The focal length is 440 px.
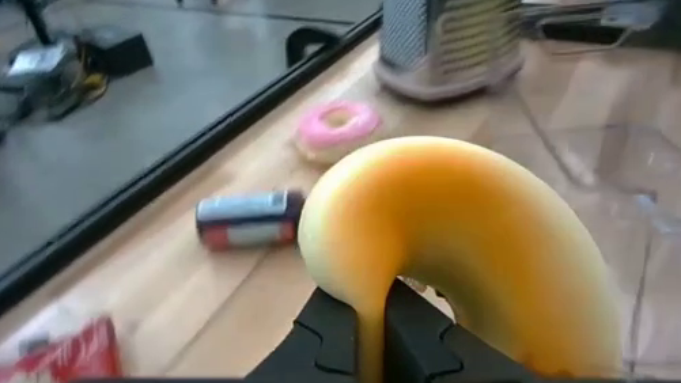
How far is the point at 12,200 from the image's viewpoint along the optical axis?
1904 mm

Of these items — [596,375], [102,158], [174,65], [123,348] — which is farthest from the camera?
[174,65]

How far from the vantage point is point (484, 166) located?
9.8 cm

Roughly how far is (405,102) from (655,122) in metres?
0.22

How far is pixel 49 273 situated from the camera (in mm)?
310

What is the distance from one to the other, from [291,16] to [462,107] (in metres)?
3.31

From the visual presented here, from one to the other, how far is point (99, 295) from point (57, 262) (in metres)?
0.05

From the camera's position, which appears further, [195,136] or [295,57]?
[295,57]

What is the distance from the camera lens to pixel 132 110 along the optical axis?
2.48 metres

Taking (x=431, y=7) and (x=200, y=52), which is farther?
(x=200, y=52)

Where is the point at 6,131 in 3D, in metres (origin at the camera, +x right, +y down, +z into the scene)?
(-1.913, -0.347, 2.432)

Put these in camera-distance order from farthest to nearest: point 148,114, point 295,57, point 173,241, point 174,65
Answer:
point 174,65, point 148,114, point 295,57, point 173,241

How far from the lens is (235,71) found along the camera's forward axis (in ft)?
9.01

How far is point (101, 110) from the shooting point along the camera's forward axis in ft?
8.27

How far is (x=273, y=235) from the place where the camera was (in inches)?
12.12

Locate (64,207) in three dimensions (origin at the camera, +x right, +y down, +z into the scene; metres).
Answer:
(-1.183, 0.067, 1.827)

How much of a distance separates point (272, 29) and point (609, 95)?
314.0 cm

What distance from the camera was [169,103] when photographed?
250.3 cm

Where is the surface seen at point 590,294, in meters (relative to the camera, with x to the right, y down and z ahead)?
(0.050, 0.020, 0.089)

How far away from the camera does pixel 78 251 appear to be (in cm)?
32.5

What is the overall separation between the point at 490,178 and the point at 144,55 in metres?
3.32

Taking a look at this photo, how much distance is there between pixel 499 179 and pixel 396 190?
0.074ft

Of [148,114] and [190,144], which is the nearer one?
[190,144]
